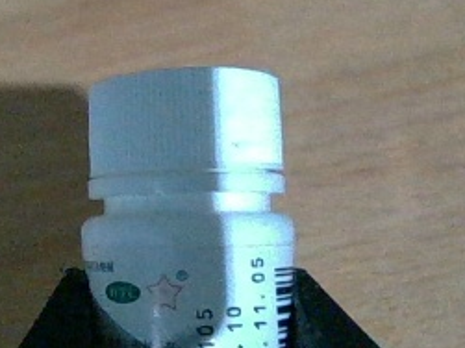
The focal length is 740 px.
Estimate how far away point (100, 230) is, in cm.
9.2
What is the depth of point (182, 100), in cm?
8.9
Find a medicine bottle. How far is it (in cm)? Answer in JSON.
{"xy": [189, 250], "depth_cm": 8.6}
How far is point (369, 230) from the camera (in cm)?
15.9
